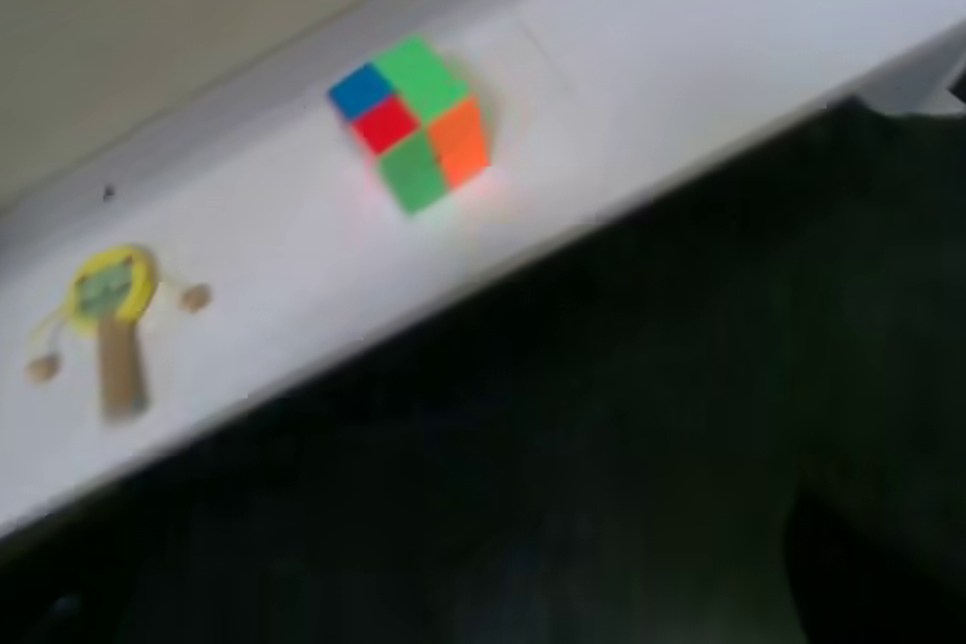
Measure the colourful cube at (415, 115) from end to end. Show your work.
Physical size ≈ 6.8 cm
Edge pixels: (378, 59), (460, 184)
Apparent size = √((460 - 378)² + (184 - 59)²) = 149 px
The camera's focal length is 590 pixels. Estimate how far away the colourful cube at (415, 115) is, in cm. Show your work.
Depth = focal length · physical size / apparent size = 590 · 6.8 / 149 = 26.9 cm
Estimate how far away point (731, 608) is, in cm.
27.2
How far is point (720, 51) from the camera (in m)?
0.283
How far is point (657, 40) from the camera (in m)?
0.295
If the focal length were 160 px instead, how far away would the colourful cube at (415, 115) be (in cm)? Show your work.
Depth = focal length · physical size / apparent size = 160 · 6.8 / 149 = 7.3 cm
